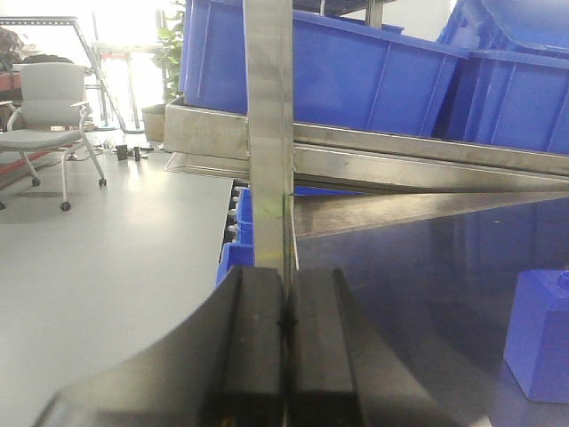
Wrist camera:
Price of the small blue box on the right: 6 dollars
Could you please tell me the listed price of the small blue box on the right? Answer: 6 dollars
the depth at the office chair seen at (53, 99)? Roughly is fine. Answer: 267 centimeters
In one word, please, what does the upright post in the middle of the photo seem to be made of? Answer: Metal
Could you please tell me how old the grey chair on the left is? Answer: Sorry, I can't tell the chair's age from a photo.
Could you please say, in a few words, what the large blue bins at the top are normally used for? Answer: Storing or carrying things
